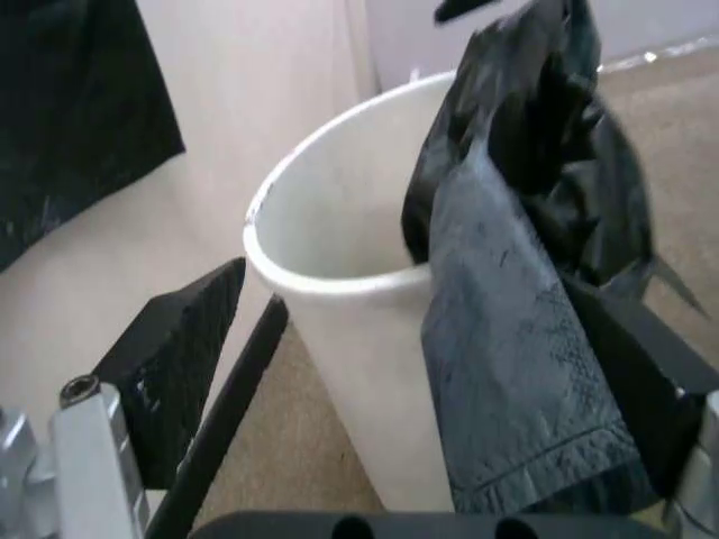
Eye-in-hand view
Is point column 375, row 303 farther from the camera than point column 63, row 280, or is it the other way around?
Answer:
Of point column 375, row 303 and point column 63, row 280, the camera is farther from point column 63, row 280.
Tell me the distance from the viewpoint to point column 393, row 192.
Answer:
The distance from the camera to point column 393, row 192 is 0.408 m.
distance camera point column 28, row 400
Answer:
In camera coordinates, point column 28, row 400 has a depth of 0.317 m.
